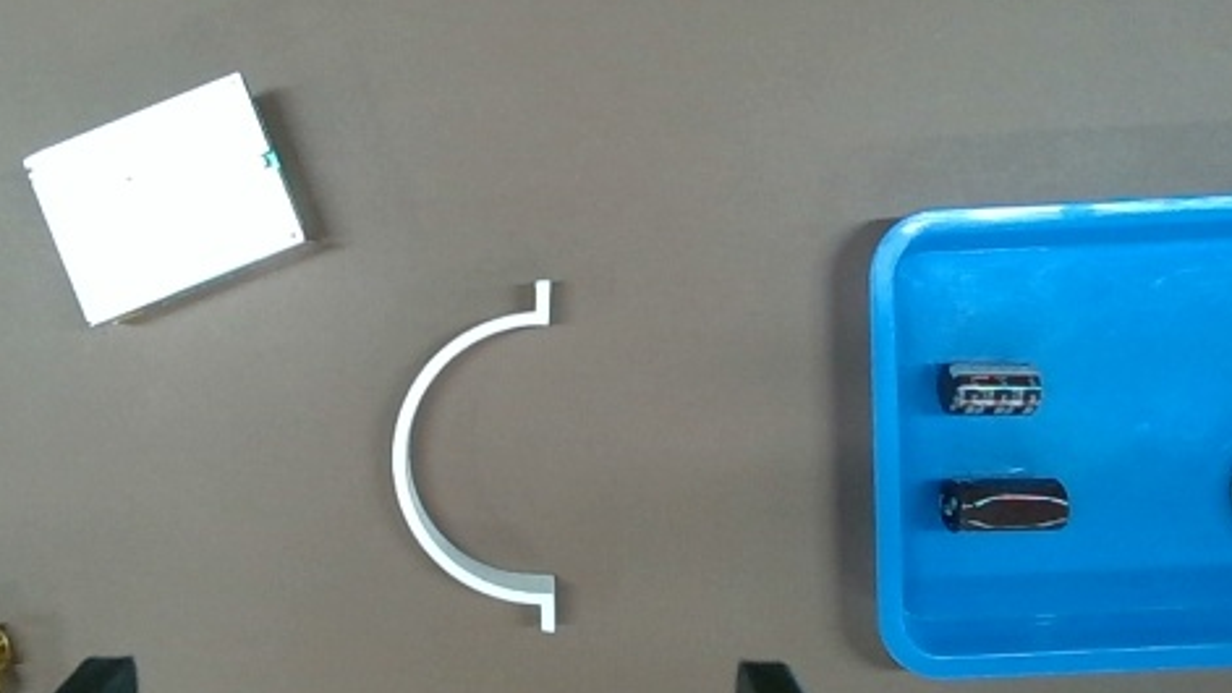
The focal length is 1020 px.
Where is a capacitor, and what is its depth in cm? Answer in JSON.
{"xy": [1005, 508], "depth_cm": 56.3}
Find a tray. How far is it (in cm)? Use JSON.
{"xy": [911, 453], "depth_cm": 58.8}
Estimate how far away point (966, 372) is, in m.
0.56
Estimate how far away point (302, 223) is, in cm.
55.5
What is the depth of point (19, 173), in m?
0.59
